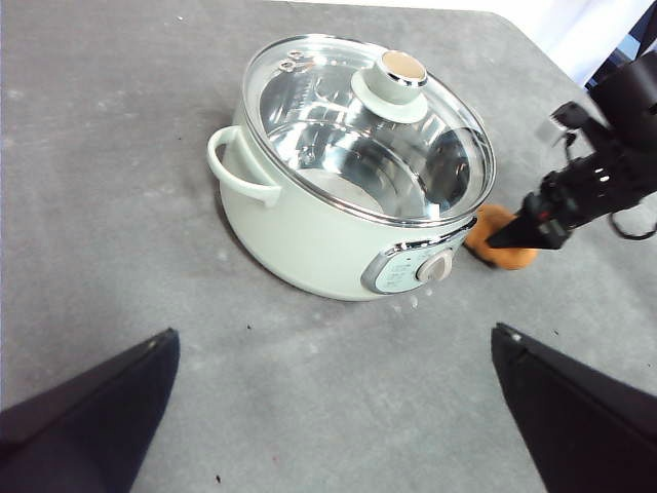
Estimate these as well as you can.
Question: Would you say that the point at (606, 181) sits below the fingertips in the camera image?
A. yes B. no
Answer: B. no

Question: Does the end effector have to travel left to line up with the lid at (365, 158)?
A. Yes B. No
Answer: B. No

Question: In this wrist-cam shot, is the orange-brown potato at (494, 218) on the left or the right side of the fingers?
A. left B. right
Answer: B. right

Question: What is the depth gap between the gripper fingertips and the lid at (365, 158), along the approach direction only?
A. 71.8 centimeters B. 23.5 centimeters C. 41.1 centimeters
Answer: C. 41.1 centimeters

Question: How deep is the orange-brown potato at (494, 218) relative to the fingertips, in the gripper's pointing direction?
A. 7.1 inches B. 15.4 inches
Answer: B. 15.4 inches

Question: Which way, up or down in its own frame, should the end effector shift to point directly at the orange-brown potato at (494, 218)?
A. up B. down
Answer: B. down

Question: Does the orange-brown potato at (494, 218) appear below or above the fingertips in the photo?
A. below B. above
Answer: B. above

